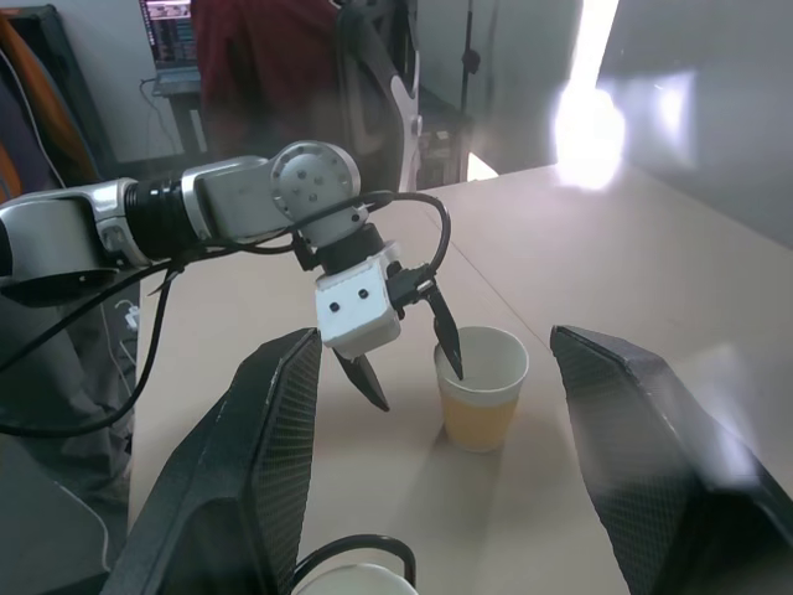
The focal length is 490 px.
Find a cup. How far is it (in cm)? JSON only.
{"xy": [481, 393], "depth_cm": 34.3}
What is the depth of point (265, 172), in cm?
31.7
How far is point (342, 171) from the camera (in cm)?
31.0
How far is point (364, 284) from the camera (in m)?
0.296
